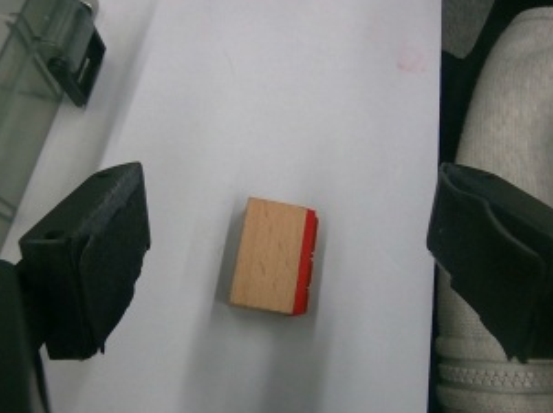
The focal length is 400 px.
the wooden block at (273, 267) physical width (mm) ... 25
